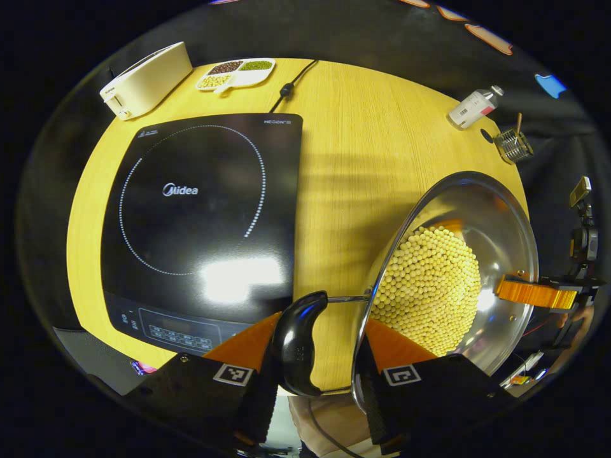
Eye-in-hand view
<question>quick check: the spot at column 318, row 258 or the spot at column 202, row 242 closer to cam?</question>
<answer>The spot at column 202, row 242, by the look of it.</answer>
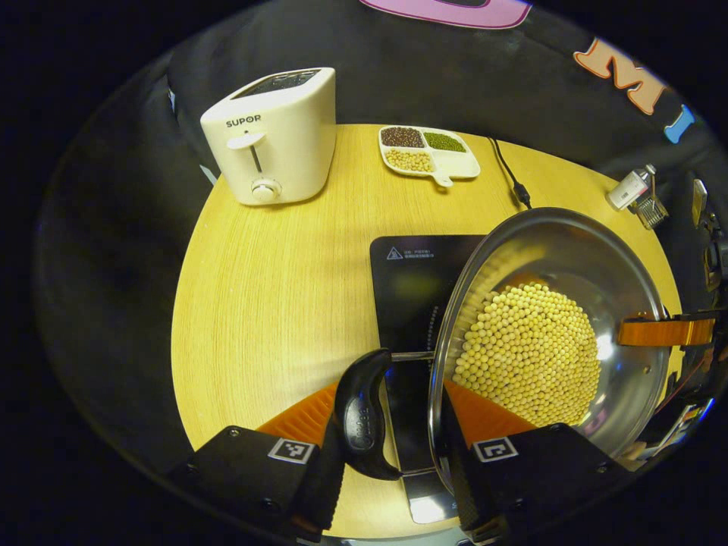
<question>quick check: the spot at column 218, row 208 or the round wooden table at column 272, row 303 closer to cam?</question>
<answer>The round wooden table at column 272, row 303, by the look of it.</answer>
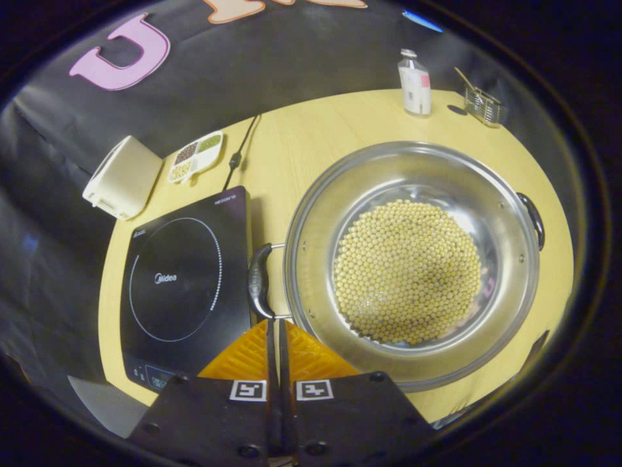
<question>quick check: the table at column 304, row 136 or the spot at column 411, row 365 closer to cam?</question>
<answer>The spot at column 411, row 365, by the look of it.</answer>
